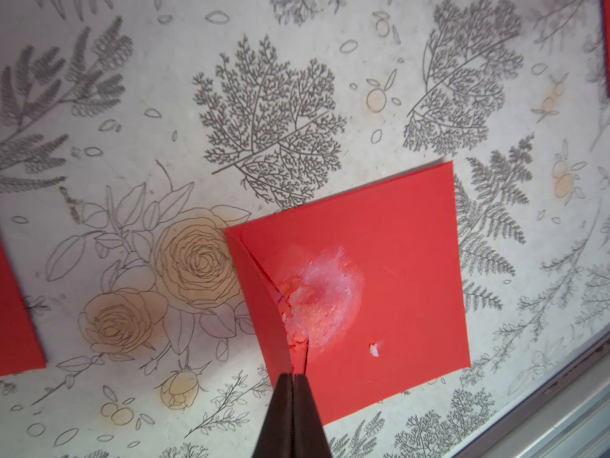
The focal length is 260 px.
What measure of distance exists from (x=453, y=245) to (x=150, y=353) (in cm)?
15.1

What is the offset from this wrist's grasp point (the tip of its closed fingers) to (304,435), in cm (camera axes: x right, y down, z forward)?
(0.2, -0.5, -3.1)

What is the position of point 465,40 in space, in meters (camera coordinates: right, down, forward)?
(0.070, -0.077, 0.116)

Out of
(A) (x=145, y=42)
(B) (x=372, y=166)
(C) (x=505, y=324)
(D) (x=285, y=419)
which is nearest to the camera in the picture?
(D) (x=285, y=419)

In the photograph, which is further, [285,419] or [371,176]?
[371,176]

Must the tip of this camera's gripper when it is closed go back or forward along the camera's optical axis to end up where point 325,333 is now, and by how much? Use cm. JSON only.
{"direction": "forward", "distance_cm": 3.0}

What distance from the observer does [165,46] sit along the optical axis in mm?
90

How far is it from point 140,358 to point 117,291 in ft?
0.096

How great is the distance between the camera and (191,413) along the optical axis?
4.49 inches

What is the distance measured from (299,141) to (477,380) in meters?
0.167

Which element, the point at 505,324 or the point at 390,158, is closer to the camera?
the point at 390,158

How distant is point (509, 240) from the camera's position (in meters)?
0.143

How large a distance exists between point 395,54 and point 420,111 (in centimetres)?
2.5

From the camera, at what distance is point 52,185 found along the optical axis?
89 mm

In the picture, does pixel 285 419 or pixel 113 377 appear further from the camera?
pixel 113 377

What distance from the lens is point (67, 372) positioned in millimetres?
99

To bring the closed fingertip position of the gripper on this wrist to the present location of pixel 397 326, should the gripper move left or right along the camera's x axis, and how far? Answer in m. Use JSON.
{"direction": "right", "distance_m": 0.050}

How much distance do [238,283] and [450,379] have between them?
0.134 m

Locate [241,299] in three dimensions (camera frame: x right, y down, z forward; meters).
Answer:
(-0.028, 0.029, 0.111)

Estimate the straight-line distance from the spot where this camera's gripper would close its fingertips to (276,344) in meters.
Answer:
0.026

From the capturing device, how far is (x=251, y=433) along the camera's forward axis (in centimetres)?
12.3

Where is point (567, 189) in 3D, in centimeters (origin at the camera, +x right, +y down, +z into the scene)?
(14.6, -2.1, 14.6)

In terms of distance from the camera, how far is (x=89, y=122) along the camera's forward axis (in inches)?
3.48

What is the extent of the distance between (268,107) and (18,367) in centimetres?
13.4

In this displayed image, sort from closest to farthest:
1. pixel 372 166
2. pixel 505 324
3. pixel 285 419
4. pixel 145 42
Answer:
pixel 285 419, pixel 145 42, pixel 372 166, pixel 505 324

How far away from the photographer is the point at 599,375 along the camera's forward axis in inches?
7.15

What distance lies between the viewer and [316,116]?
0.348 feet
